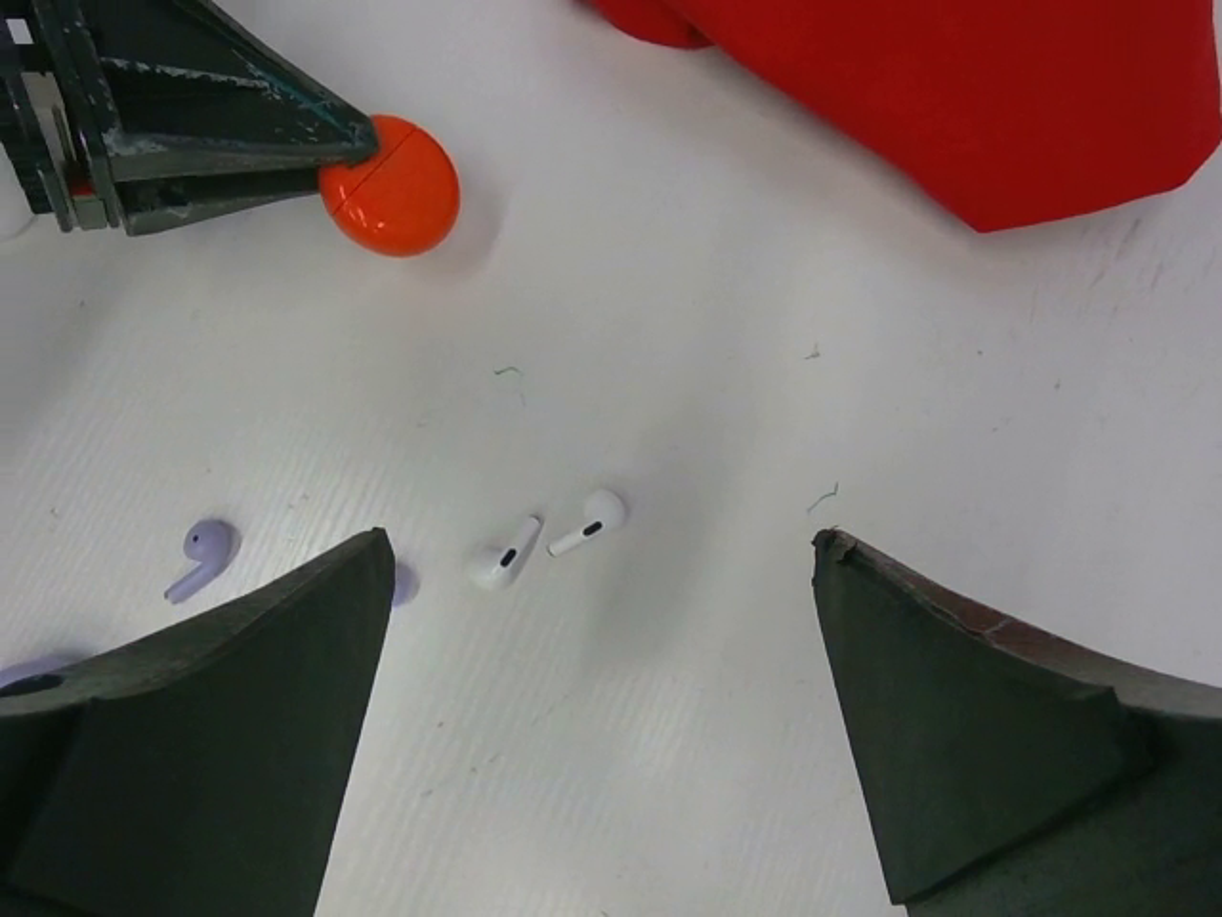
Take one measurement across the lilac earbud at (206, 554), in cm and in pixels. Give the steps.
Physical size ~ 2.9 cm
Endpoints: (192, 594), (219, 520)
Size in pixels = sqrt((219 - 192)**2 + (594 - 520)**2) = 79 px
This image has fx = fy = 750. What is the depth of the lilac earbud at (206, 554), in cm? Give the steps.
Depth = focal length * physical size / size in pixels = 750 * 2.9 / 79 = 27.5 cm
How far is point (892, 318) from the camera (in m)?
0.311
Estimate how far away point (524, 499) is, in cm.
28.9
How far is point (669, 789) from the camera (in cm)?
27.9
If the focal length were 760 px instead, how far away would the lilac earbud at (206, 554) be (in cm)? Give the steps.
Depth = focal length * physical size / size in pixels = 760 * 2.9 / 79 = 27.9 cm
